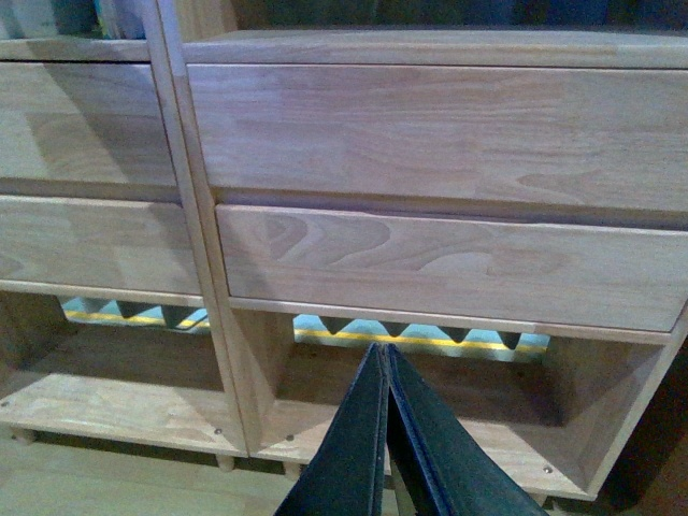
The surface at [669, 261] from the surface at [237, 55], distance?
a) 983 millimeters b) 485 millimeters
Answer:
b)
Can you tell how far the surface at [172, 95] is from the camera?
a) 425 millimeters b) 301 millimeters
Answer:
a)
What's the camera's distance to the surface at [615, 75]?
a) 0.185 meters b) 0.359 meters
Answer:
b)
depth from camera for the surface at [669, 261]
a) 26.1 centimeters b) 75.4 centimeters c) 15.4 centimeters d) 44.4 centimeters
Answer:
d)
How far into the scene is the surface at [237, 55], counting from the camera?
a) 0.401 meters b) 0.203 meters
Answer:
a)
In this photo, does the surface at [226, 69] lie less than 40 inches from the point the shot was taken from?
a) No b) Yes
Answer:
b)
